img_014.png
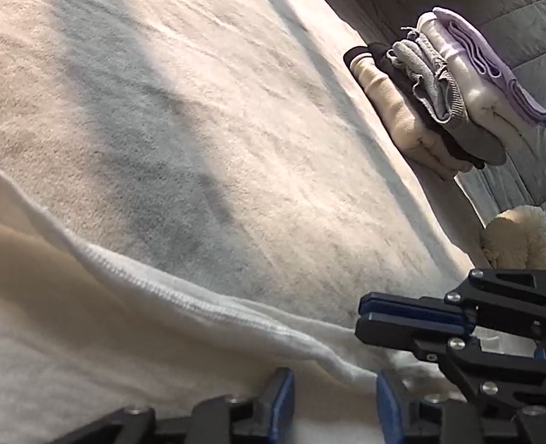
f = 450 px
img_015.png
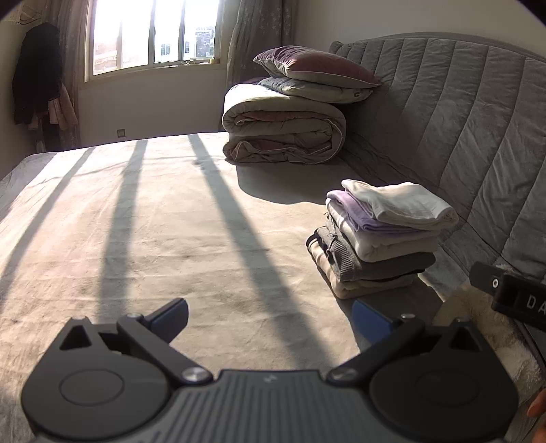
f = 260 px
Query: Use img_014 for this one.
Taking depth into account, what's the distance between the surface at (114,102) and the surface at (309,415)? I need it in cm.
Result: 14.7
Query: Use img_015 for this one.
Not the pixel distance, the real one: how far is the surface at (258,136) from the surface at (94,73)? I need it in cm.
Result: 226.9
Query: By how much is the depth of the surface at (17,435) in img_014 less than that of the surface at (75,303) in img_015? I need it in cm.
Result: 29.3
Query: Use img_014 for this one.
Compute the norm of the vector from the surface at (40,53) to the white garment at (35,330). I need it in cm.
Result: 11.5
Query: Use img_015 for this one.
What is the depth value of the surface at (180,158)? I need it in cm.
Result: 100.5
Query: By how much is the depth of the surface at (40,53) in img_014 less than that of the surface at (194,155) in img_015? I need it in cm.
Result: 88.1
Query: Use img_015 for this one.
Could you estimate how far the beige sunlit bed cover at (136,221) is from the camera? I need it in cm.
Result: 60.6
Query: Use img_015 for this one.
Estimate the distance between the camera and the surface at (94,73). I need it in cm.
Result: 169.2
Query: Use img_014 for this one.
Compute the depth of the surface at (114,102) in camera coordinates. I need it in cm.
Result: 17.7
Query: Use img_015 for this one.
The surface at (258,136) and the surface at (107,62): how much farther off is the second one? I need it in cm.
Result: 73.5
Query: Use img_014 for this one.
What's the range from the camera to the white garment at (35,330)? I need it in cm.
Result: 9.9
